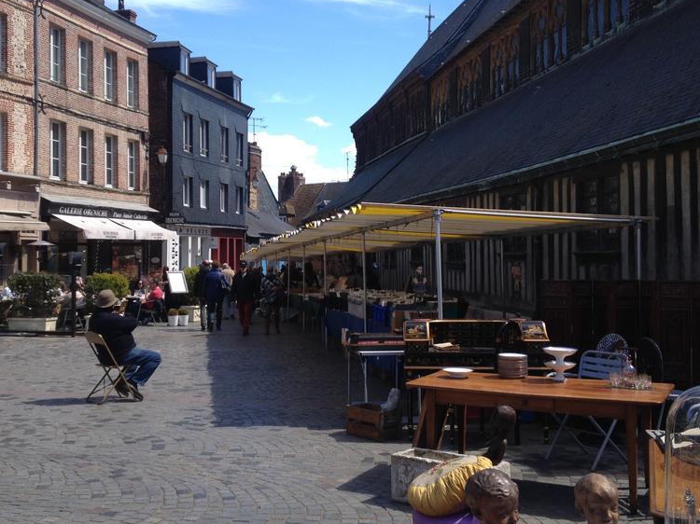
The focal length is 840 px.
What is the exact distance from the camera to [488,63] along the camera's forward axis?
2184cm

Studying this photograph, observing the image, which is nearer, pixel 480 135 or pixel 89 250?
pixel 480 135

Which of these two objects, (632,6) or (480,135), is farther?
(480,135)

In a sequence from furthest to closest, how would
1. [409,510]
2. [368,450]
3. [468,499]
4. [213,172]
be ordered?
[213,172] > [368,450] > [409,510] > [468,499]

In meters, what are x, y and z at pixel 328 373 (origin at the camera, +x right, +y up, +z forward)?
(-0.33, -1.66, 12.48)

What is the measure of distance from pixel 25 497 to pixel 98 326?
4.16 metres

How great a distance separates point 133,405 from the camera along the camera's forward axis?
9669mm

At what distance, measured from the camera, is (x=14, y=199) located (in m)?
22.7

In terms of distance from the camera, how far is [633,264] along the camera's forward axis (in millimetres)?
10894

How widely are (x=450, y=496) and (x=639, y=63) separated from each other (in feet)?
32.1

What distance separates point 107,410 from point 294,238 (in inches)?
230

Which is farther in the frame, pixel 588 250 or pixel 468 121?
pixel 468 121

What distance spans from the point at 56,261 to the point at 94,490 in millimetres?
20184

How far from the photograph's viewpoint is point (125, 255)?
28866mm

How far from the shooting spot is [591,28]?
51.6 feet

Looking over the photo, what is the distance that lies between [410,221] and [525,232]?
339 centimetres

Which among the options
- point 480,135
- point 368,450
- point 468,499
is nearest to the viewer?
point 468,499

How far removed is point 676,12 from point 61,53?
61.6ft

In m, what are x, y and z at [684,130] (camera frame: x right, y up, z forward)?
(3.49, 1.38, 8.80)

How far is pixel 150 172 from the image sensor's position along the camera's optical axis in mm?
32455

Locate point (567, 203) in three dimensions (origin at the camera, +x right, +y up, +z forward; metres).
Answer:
(3.25, 0.88, 12.62)

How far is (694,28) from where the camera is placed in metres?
11.3

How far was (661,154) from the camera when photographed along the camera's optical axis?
10.1 m
